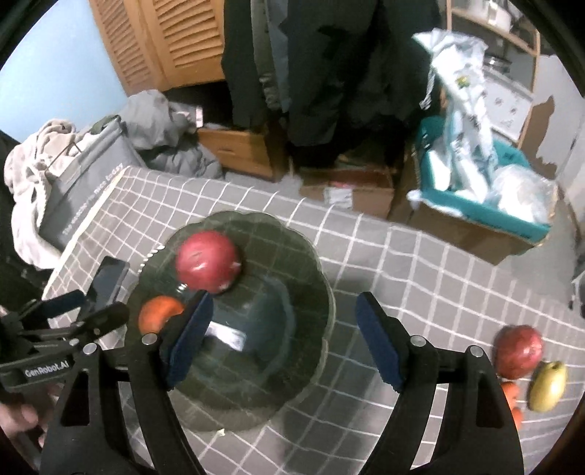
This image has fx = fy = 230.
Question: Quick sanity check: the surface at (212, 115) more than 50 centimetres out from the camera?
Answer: Yes.

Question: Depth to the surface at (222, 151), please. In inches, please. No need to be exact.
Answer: 33 inches.

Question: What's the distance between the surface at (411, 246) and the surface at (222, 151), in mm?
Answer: 793 millimetres.

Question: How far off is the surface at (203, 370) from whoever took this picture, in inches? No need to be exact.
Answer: 8 inches.

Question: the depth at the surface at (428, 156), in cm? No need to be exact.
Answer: 35 centimetres.

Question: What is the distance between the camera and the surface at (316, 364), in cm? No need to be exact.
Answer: 19 centimetres.

